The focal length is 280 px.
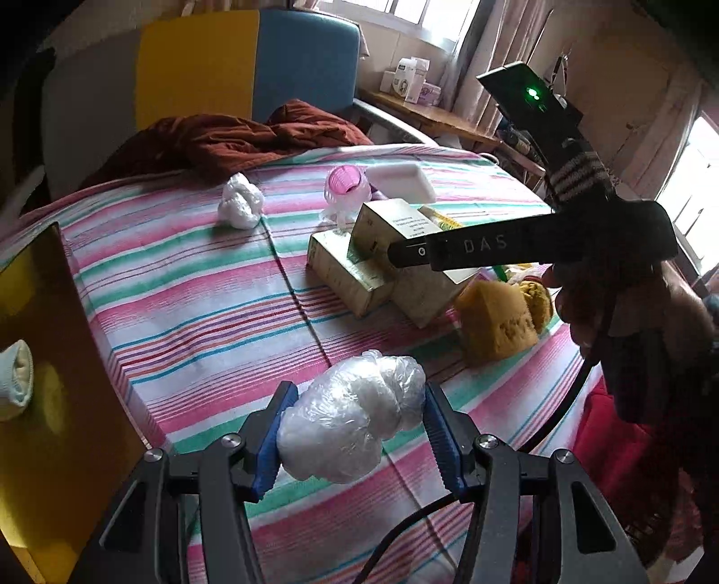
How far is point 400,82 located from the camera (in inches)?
36.31

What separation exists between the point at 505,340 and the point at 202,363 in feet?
0.70

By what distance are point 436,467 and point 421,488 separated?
0.02 m

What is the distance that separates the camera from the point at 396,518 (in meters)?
0.13

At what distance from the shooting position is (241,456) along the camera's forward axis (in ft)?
0.23

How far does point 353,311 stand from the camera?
20.9cm

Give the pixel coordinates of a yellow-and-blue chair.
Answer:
(252, 59)

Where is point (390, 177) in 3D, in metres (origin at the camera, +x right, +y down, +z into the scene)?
(0.032, -0.137, 0.250)

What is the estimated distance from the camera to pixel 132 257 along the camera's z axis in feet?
0.62

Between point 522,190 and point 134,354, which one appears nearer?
point 134,354

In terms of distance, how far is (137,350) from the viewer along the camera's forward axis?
0.15m

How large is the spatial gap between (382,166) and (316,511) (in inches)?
11.46

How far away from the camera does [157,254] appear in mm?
198

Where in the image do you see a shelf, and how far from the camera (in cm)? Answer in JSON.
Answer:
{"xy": [445, 119], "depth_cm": 88.2}

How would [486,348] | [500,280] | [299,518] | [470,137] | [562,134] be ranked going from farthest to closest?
[470,137] > [500,280] > [486,348] > [299,518] > [562,134]

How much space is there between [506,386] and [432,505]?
0.389 feet

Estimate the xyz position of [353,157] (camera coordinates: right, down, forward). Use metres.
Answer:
(-0.007, -0.259, 0.401)

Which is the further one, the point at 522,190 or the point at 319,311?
the point at 522,190

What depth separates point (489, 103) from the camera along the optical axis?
3.593 feet
